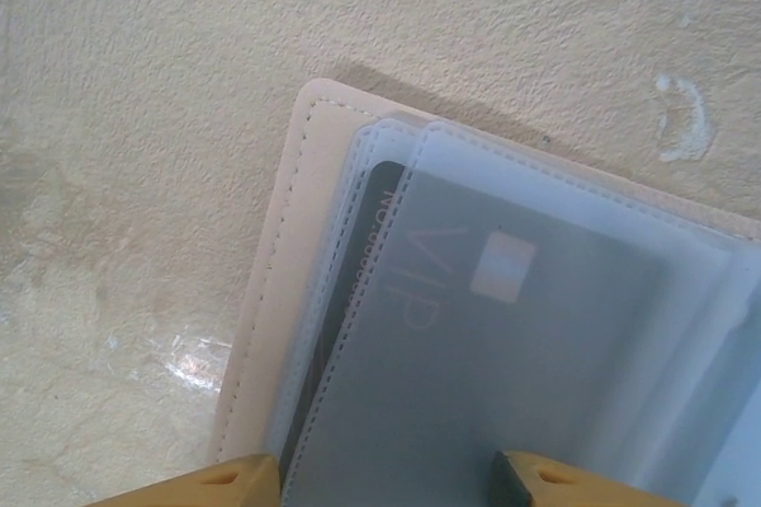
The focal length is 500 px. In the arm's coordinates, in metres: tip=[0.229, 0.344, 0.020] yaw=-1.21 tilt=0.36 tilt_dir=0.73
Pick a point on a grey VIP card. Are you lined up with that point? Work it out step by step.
Grey VIP card: pixel (496, 318)
Spot straight below the gripper: (391, 468)
Gap right in the picture ≈ 0.019 m
Gap up in the picture ≈ 0.030 m
Picture right, in the arm's axes = (cos(yaw), sin(yaw)) = (cos(-1.21), sin(-1.21)) = (0.353, -0.936)
Picture up, in the arm's axes = (-sin(yaw), cos(yaw)) = (0.936, 0.353)
Move = gap right × picture right + gap up × picture up = 0.019 × (0.353, -0.936) + 0.030 × (0.936, 0.353) = (0.035, -0.007) m
New position = tip + move = (0.229, 0.344) + (0.035, -0.007) = (0.264, 0.337) m
Distance to move = √(0.035² + (-0.007)²) = 0.036 m
Lined up (within 0.02 m)? 0.036 ≥ 0.02, so no
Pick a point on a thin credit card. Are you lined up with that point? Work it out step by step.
Thin credit card: pixel (383, 178)
Spot straight below the gripper: (391, 468)
Gap right in the picture ≈ -0.001 m
Gap up in the picture ≈ 0.055 m
Picture right, in the arm's axes = (cos(yaw), sin(yaw)) = (cos(-1.21), sin(-1.21)) = (0.353, -0.936)
Picture up, in the arm's axes = (-sin(yaw), cos(yaw)) = (0.936, 0.353)
Move = gap right × picture right + gap up × picture up = -0.001 × (0.353, -0.936) + 0.055 × (0.936, 0.353) = (0.051, 0.020) m
New position = tip + move = (0.229, 0.344) + (0.051, 0.020) = (0.280, 0.364) m
Distance to move = √(0.051² + 0.020²) = 0.055 m
Lined up (within 0.02 m)? 0.055 ≥ 0.02, so no
